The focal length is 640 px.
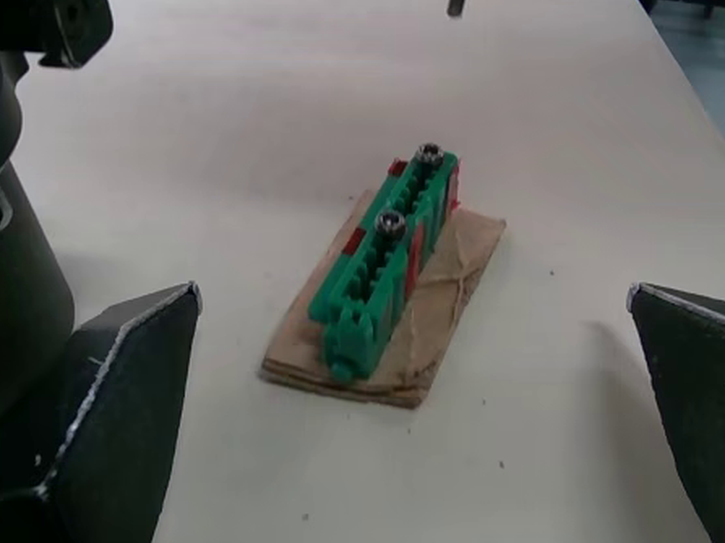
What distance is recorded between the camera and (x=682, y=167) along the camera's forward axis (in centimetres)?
14.5

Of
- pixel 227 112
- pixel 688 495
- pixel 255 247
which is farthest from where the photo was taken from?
pixel 227 112

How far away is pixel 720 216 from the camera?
0.133 meters

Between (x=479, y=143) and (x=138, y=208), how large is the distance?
0.078 meters

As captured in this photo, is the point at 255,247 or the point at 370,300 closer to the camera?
the point at 370,300

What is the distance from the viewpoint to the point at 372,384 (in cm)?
10.0

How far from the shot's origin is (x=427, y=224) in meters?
0.112

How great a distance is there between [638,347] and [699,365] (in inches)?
1.12

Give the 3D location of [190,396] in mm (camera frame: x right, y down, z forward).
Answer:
(-27, 20, 101)

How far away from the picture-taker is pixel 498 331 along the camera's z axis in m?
0.111

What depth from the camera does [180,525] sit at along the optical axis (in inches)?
3.39

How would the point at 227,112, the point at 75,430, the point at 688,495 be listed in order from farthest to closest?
the point at 227,112 > the point at 688,495 > the point at 75,430

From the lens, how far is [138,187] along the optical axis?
13.9 cm

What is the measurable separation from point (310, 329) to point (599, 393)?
0.048 metres

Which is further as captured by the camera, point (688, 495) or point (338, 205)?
point (338, 205)

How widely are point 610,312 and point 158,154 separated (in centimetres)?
10.2

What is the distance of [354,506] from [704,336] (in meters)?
0.051

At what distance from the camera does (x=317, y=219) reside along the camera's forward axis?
131 mm

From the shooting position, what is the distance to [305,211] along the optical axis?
0.133 meters

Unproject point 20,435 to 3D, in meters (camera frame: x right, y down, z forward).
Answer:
(-0.033, 0.016, 0.062)

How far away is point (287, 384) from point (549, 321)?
4.7 centimetres

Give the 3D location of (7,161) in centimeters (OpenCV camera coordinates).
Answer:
(-4.7, -1.5, 8.5)

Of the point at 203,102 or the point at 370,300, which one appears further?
the point at 203,102
